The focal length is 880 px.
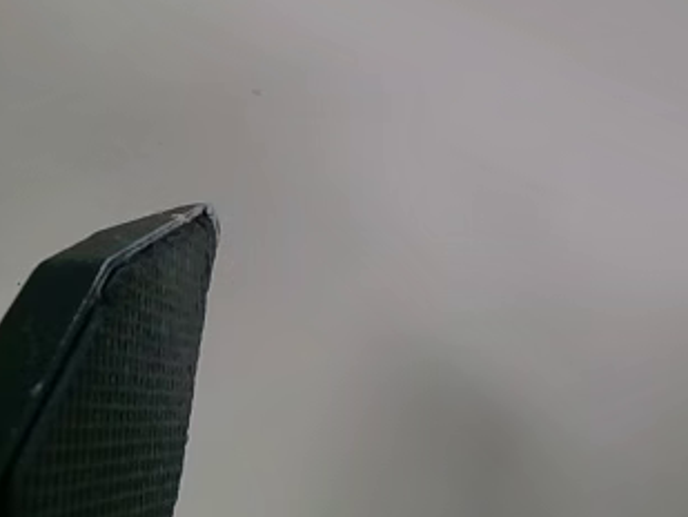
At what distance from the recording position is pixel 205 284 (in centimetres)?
10.3

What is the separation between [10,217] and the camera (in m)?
0.229

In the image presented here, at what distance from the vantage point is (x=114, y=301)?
7.5 centimetres

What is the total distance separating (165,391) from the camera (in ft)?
0.284

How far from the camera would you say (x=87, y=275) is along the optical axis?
0.076 m

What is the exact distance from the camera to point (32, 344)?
6.9 cm
